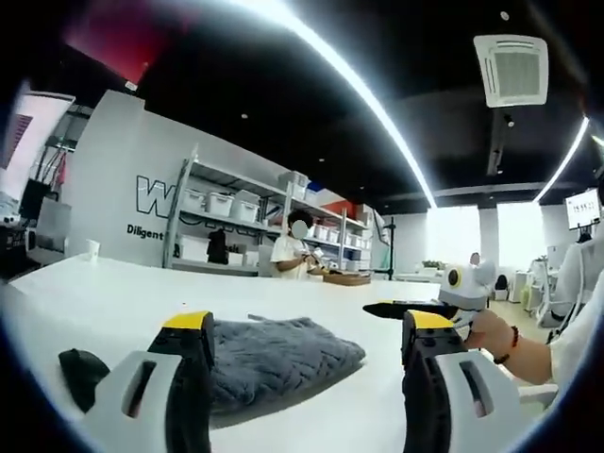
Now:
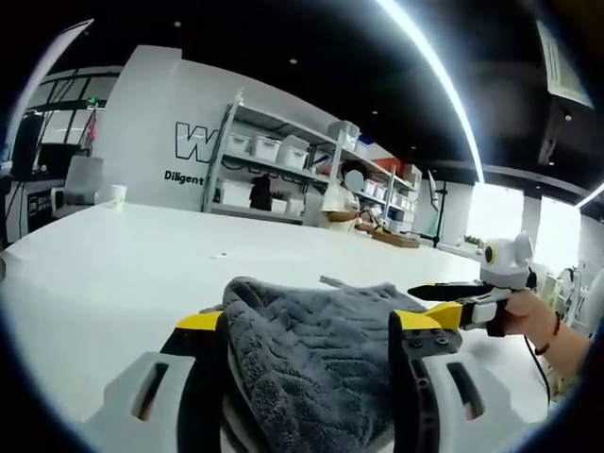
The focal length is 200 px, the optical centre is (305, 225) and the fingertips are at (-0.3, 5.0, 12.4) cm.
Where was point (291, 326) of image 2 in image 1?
[222, 341]
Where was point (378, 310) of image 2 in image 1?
[289, 335]
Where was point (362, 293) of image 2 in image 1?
[279, 323]
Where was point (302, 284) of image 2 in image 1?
[235, 319]
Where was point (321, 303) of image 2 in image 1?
[244, 329]
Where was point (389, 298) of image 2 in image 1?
[301, 327]
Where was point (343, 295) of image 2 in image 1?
[260, 325]
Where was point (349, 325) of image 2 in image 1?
[259, 341]
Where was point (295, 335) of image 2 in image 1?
[225, 347]
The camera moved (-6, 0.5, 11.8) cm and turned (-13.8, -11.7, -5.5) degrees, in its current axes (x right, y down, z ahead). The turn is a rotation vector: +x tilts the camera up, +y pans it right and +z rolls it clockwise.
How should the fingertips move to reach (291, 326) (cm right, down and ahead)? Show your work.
Match in image 1: (222, 341)
Lens distortion: too large to triangulate
Depth: about 15.2 cm
Right of the camera: about -1.2 cm
Down from the camera: about 8.4 cm
Offset = (right, down, depth) - fingertips = (-1.2, 8.4, 15.2) - (-0.3, 5.0, 12.4) = (-0.9, 3.4, 2.8) cm
Between the fingers? no
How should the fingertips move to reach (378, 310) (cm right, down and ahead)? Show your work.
Match in image 1: (289, 335)
Lens distortion: too large to triangulate
Depth: about 18.4 cm
Right of the camera: about 7.6 cm
Down from the camera: about 8.9 cm
Offset = (right, down, depth) - fingertips = (7.6, 8.9, 18.4) - (-0.3, 5.0, 12.4) = (7.9, 3.9, 6.0) cm
Between the fingers? no
